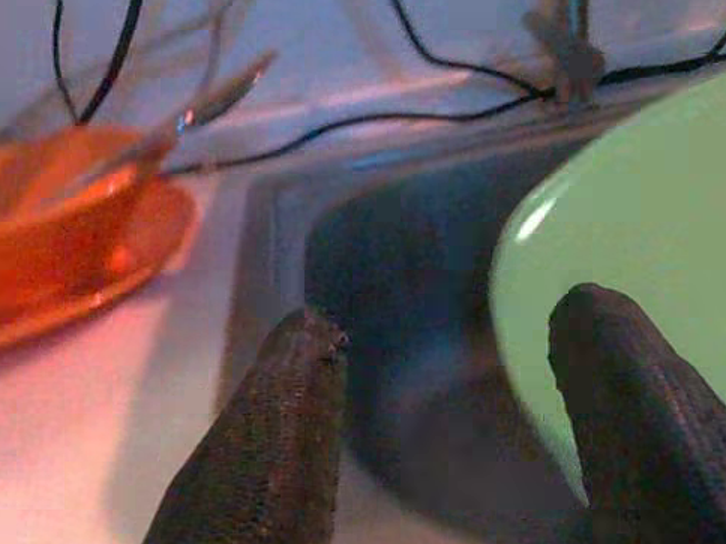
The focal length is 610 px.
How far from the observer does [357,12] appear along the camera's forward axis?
49.0 centimetres

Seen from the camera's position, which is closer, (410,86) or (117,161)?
(117,161)

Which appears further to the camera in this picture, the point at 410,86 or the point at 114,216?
the point at 410,86

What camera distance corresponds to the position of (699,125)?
0.245 meters

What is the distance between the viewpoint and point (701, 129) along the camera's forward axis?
24.5cm

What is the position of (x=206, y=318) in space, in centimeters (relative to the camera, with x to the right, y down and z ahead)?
(-7.4, 2.3, 29.8)

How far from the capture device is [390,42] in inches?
19.79

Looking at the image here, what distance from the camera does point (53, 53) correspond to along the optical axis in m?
0.463

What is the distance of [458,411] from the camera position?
0.454 meters

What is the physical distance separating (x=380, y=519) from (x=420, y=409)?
286 millimetres

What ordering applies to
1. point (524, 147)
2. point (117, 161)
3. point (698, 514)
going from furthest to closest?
point (524, 147) > point (117, 161) > point (698, 514)

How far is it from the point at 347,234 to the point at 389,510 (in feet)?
0.871

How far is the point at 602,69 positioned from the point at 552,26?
51 mm

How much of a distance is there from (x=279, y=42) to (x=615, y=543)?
483 millimetres

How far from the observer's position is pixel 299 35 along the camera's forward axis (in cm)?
49.5

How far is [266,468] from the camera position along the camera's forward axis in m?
0.065

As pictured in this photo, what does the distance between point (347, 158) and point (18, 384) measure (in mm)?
279

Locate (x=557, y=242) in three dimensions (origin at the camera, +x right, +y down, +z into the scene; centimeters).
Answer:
(7.9, -1.2, 24.5)

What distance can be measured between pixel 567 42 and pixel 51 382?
0.389 m

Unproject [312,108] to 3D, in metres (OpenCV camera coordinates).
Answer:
(-0.041, -0.134, 0.519)

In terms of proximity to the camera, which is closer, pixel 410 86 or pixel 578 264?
pixel 578 264

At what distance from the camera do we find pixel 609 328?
0.083m

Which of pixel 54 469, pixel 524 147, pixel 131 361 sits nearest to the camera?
pixel 54 469
